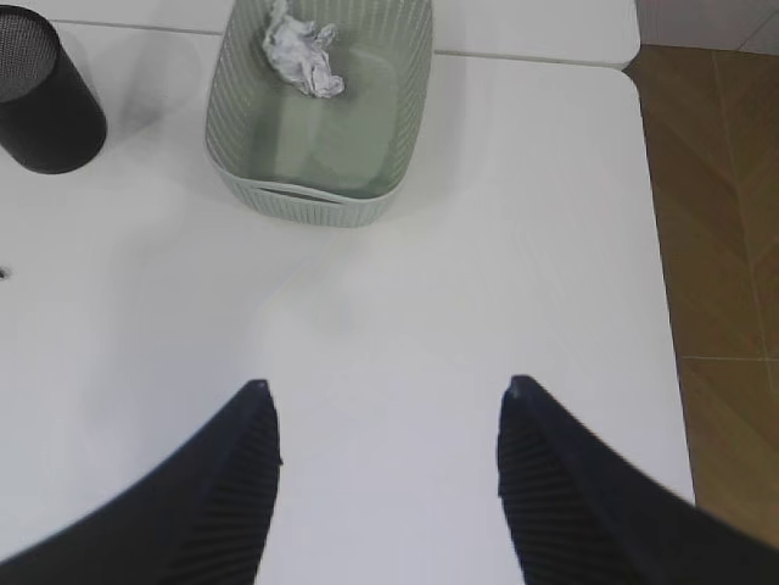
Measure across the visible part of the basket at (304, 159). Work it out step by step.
Real span ≈ 15.8 cm
Edge pixels: (211, 92), (421, 118)
Span in the image = √((421 − 211)² + (118 − 92)²) = 212 px
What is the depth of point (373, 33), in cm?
54.2
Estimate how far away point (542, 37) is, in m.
0.586
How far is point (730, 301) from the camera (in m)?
1.277
